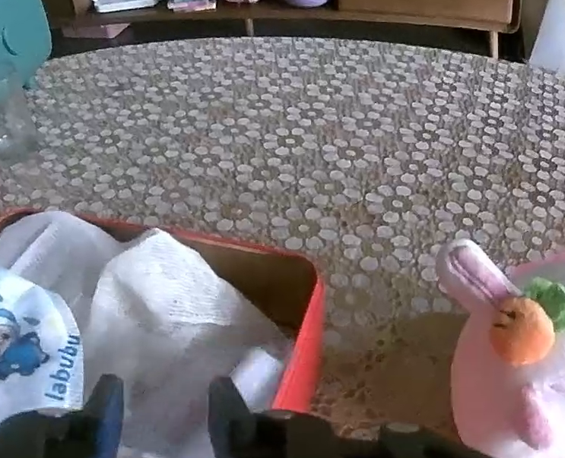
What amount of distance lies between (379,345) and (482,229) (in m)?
0.12

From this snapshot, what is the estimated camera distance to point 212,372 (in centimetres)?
21.4

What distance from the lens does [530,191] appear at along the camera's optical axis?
15.19 inches

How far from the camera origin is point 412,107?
477 mm

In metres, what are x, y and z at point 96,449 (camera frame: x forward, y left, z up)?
(0.085, 0.030, -0.037)

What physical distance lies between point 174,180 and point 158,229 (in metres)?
0.17

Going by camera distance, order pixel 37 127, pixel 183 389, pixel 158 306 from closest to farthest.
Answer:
pixel 183 389 < pixel 158 306 < pixel 37 127

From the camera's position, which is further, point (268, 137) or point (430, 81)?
point (430, 81)

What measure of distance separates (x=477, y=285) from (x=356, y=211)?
0.564 ft

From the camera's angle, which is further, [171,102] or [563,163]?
[171,102]

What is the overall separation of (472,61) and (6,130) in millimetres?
452

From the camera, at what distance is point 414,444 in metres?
0.09

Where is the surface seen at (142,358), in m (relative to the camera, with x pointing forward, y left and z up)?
(0.222, 0.056, -0.053)

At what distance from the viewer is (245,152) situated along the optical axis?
0.44m

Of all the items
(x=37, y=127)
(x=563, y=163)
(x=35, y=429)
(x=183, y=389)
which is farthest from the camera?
(x=37, y=127)

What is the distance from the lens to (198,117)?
1.583 feet

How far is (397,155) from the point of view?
423 mm

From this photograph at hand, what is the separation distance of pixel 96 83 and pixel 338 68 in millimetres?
249

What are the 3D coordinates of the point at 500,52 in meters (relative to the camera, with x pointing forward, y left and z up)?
(1.572, -0.677, 0.527)

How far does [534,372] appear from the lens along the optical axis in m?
0.19

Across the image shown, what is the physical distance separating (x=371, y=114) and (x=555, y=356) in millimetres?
315

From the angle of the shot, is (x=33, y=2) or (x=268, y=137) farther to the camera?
(x=33, y=2)

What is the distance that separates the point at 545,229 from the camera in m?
0.36
